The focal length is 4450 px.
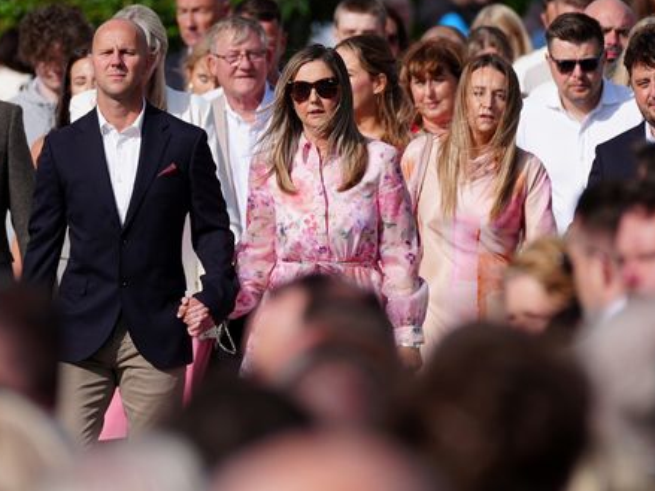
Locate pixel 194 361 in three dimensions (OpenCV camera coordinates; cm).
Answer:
(-56, 49, 1887)

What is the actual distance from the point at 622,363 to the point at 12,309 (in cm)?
138

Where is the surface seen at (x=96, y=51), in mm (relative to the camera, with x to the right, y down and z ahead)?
(-994, -833, 19108)

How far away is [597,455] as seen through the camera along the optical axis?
8.16 m

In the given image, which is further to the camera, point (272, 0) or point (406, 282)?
point (272, 0)

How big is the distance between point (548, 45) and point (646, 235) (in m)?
9.75

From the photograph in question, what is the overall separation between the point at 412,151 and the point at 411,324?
2185mm

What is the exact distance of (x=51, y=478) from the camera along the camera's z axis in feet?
24.5

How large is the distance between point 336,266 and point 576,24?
348 centimetres

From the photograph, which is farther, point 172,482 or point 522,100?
point 522,100

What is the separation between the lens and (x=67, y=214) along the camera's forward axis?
18420mm

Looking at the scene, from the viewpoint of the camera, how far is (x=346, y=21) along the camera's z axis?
24380mm

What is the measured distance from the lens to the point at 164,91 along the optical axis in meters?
20.4

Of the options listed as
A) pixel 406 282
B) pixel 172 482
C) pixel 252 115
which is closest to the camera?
pixel 172 482

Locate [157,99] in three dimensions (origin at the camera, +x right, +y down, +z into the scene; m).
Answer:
(-0.77, -0.66, 20.05)

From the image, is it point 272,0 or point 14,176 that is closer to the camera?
point 14,176

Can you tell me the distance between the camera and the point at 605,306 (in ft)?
37.6

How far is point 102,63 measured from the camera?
18844 millimetres

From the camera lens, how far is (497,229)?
59.2 ft

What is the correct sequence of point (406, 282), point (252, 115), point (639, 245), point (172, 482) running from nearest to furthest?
point (172, 482)
point (639, 245)
point (406, 282)
point (252, 115)

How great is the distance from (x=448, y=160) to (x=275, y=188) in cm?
107

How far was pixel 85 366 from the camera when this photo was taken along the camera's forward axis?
722 inches

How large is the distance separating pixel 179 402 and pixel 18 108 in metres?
1.81
